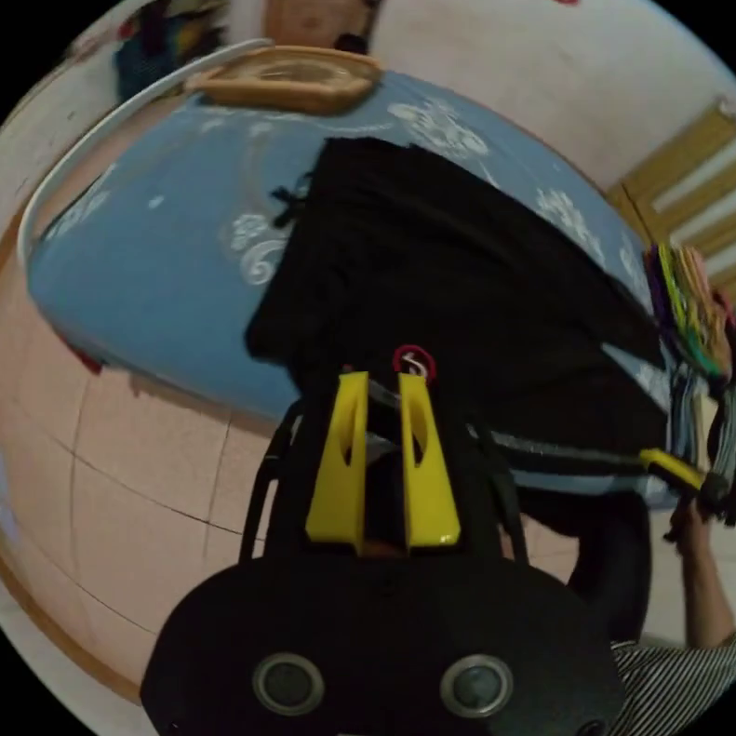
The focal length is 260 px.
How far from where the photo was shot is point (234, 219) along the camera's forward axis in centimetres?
25.6

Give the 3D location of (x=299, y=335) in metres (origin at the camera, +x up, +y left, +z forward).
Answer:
(0.030, 0.062, 0.231)

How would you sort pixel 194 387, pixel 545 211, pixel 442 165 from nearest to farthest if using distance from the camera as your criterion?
pixel 194 387
pixel 442 165
pixel 545 211

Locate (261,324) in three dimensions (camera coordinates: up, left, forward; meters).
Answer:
(0.042, 0.099, 0.233)

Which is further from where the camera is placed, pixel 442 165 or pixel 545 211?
pixel 545 211

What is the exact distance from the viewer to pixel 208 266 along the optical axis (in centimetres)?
23.8

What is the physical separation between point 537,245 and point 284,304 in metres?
0.396

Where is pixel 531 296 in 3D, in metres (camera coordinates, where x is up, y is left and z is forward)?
(0.101, -0.221, 0.306)

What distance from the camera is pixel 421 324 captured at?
257mm

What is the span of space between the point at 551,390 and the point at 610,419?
176 mm

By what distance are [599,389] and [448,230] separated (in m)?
0.339

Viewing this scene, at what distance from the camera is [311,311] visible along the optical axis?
0.773ft

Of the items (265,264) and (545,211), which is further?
(545,211)

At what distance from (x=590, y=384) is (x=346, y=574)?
0.437m

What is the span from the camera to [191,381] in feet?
0.746

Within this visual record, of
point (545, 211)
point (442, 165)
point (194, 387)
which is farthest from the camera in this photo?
point (545, 211)

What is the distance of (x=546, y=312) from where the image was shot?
0.310 metres

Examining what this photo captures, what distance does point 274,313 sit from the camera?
23.7 cm

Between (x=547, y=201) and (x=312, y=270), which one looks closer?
(x=312, y=270)

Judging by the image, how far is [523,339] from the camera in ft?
0.938

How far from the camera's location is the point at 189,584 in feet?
1.637

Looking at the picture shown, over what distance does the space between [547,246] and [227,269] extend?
475mm

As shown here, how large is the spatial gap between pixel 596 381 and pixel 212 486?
0.894 m
